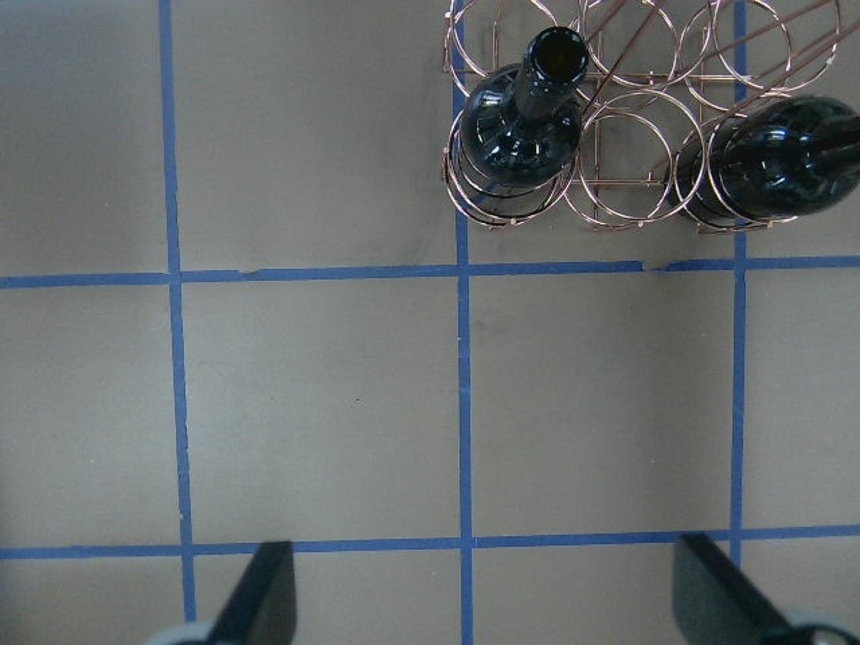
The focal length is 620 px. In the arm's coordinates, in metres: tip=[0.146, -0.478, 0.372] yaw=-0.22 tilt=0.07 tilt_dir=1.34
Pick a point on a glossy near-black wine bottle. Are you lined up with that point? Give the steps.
Glossy near-black wine bottle: at (784, 161)
Going straight down, the gripper lands at: (448, 381)
Offset right in the picture ≈ 0.192 m
Offset up in the picture ≈ 0.144 m
Picture right, in the arm's axes = (cos(yaw), sin(yaw)) = (cos(-0.22), sin(-0.22)) = (0.976, -0.218)
Picture up, in the arm's axes = (-sin(yaw), cos(yaw)) = (0.218, 0.976)
Move = offset right · picture right + offset up · picture up = 0.192 · (0.976, -0.218) + 0.144 · (0.218, 0.976) = (0.219, 0.099) m
Goal = tip + move = (0.146, -0.478) + (0.219, 0.099) = (0.365, -0.379) m
Length of the move = √(0.219² + 0.099²) = 0.240 m
Lined up (within 0.02 m)? 0.240 ≥ 0.02, so no
